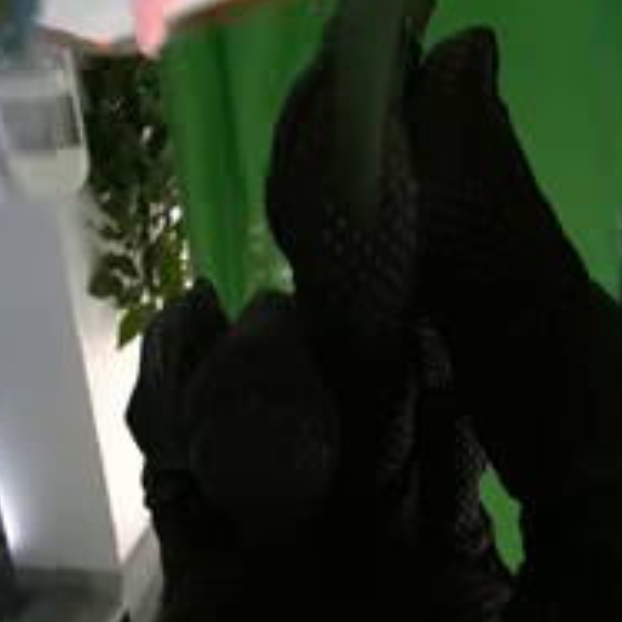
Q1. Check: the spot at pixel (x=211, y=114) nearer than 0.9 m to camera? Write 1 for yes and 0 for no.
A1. 0

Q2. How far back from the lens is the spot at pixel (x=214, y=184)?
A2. Looks like 1.37 m.

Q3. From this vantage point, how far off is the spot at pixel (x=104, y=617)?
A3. Close to 3.18 m.

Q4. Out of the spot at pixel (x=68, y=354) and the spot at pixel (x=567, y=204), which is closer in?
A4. The spot at pixel (x=567, y=204), I think.

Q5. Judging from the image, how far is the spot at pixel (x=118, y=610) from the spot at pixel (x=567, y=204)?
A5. About 3.63 m apart.

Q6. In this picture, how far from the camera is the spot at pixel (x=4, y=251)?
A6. The spot at pixel (x=4, y=251) sits about 2.94 m away.

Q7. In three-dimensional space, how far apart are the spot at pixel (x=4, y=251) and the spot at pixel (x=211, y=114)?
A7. I get 2.54 m.

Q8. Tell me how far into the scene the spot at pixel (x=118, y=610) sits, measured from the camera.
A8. Somewhere near 3.24 m.

